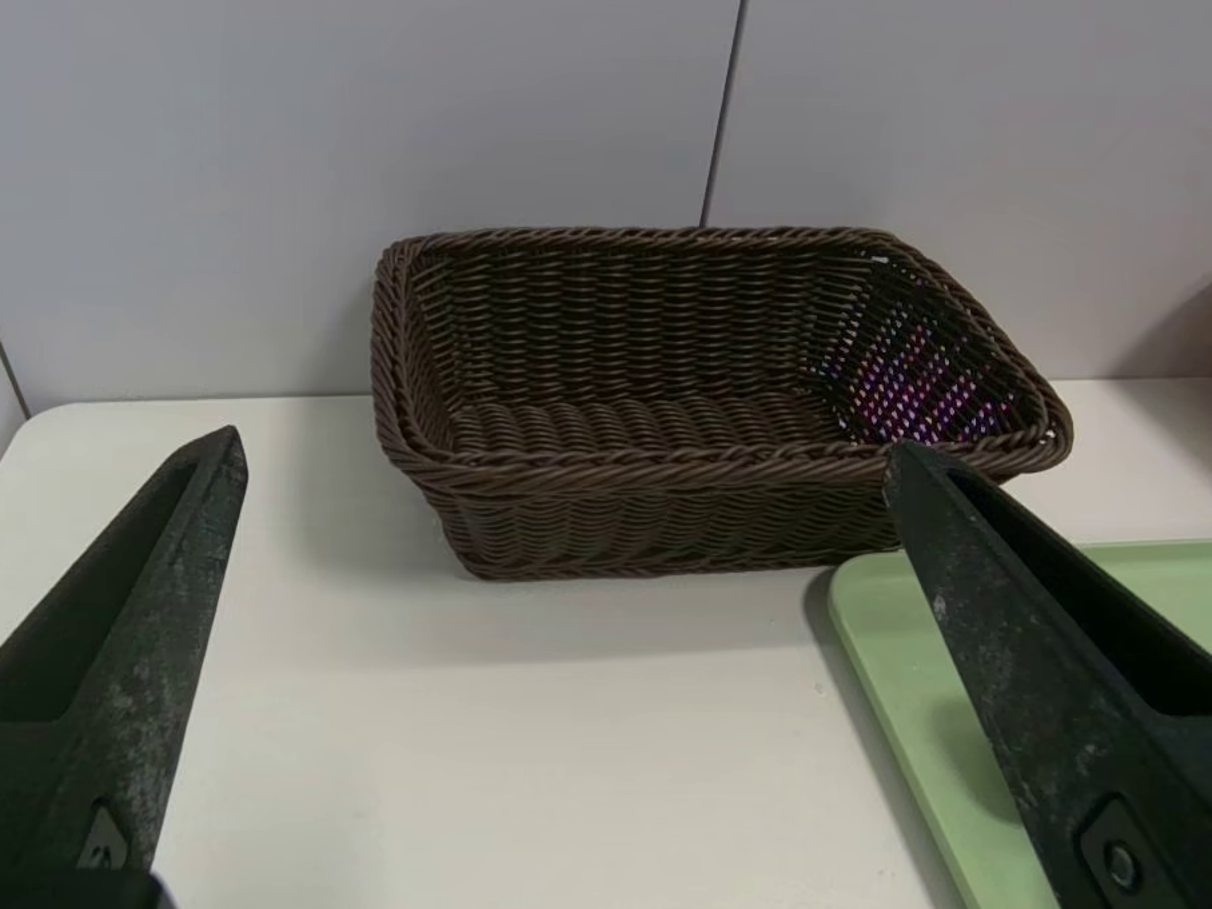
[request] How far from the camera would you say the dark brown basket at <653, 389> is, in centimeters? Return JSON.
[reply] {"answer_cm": 51.9}
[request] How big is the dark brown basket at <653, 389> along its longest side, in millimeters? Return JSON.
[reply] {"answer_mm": 293}
